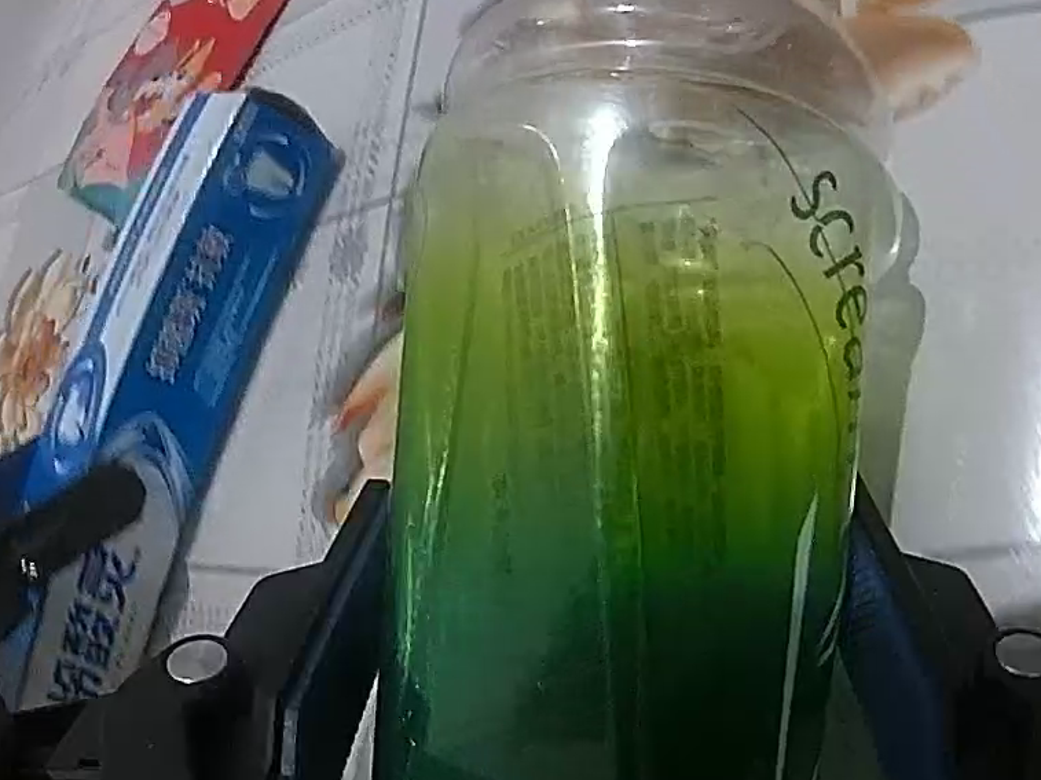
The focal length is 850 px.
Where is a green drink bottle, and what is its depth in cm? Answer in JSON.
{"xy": [629, 425], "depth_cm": 8.5}
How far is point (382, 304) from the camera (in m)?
0.203
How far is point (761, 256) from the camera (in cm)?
9.1
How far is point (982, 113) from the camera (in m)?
0.137
